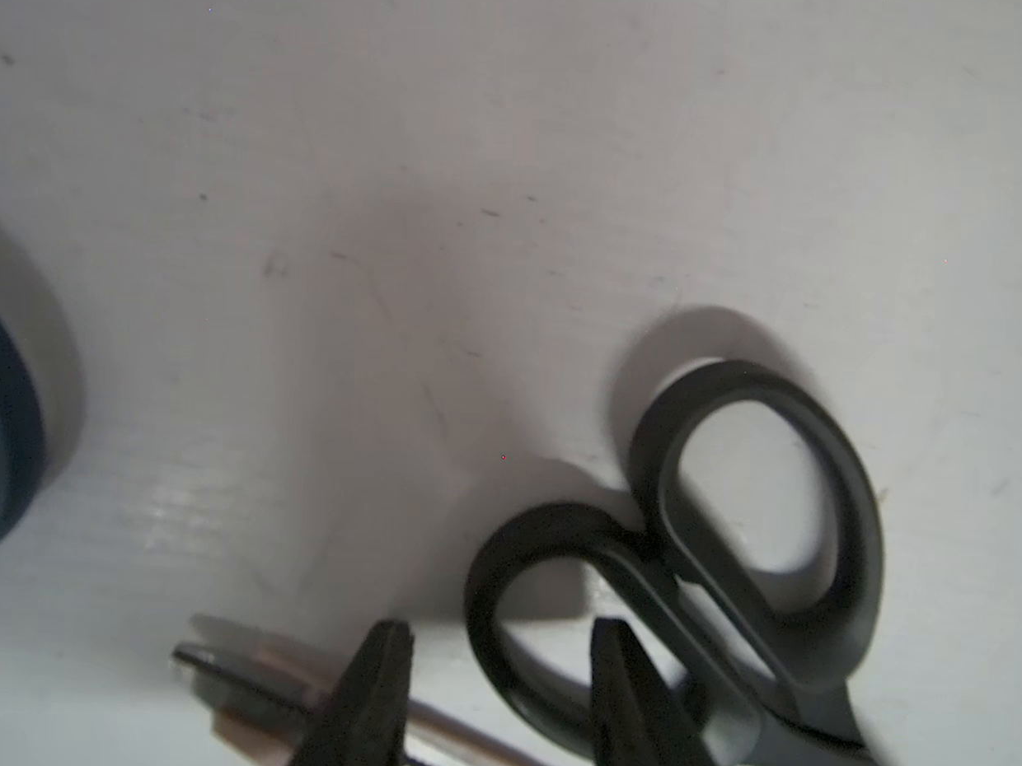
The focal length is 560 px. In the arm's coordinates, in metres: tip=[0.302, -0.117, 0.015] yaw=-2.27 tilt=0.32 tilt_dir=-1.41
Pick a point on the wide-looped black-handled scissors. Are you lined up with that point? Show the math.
Wide-looped black-handled scissors: at (789, 731)
Spot straight below the gripper: (502, 635)
Error right in the image ≈ 0.057 m
Error up in the image ≈ -0.028 m
Image right, in the arm's axes = (cos(yaw), sin(yaw)) = (cos(-2.27), sin(-2.27)) = (-0.644, -0.765)
Image up, in the arm's axes = (-sin(yaw), cos(yaw)) = (0.765, -0.644)
Move = error right × image right + error up × image up = 0.057 × (-0.644, -0.765) + (-0.028) × (0.765, -0.644) = (-0.058, -0.026) m
Goal = tip + move = (0.302, -0.117) + (-0.058, -0.026) = (0.244, -0.143) m
Length of the move = √((-0.058)² + (-0.026)²) = 0.064 m
Lined up (within 0.02 m)? 0.064 ≥ 0.02, so no
